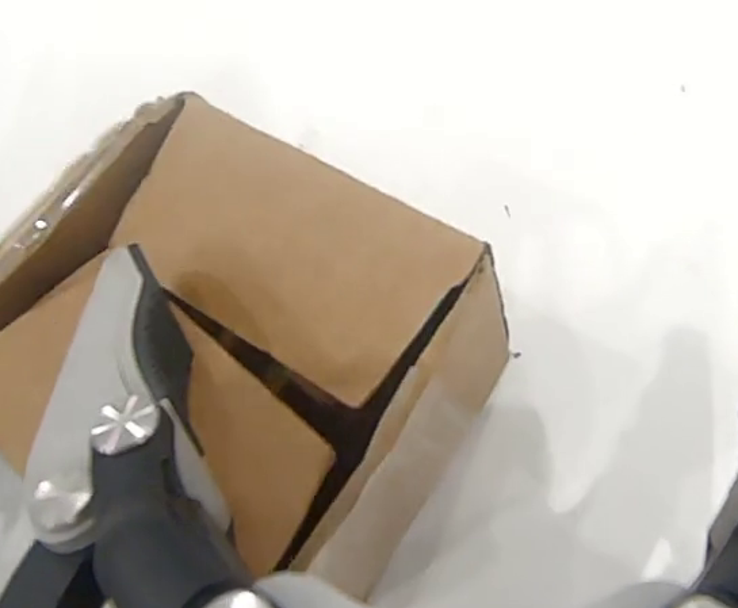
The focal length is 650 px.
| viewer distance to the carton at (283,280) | 5 inches |
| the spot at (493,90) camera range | 9 inches |
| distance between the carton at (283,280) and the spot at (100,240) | 2 inches |
